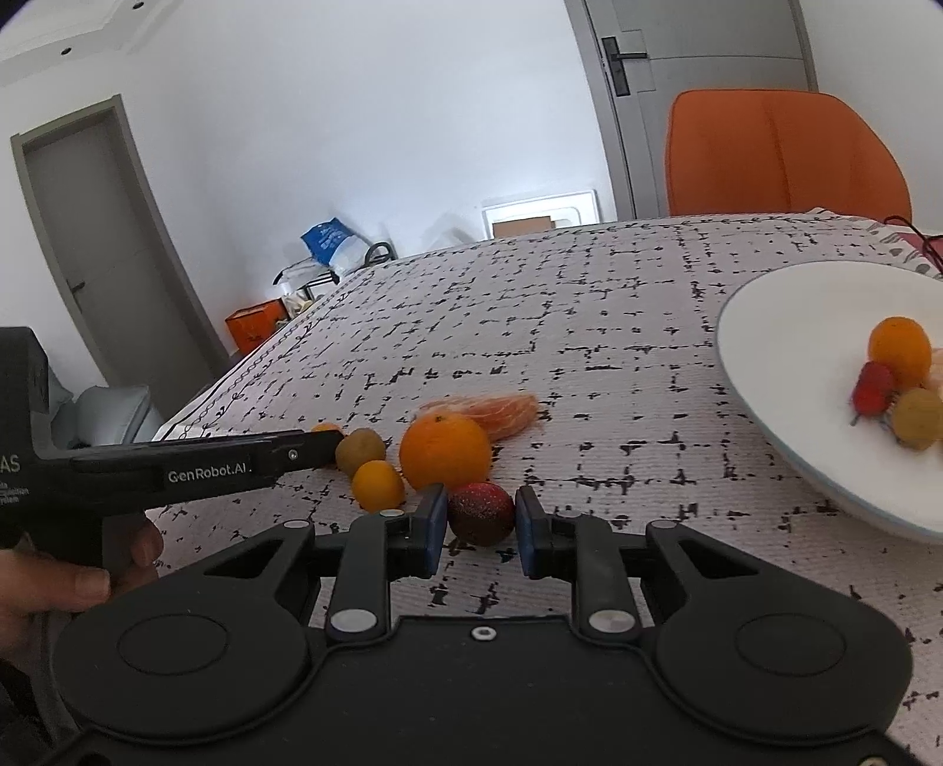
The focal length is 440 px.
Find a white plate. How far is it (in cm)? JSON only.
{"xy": [784, 330], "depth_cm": 18.9}
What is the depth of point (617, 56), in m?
1.155
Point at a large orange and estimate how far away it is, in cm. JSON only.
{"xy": [445, 451], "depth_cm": 18.0}
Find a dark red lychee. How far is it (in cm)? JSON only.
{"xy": [481, 513], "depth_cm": 12.3}
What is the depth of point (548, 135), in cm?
142.9
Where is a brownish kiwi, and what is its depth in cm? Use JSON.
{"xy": [360, 451], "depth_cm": 21.5}
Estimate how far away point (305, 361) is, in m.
0.368
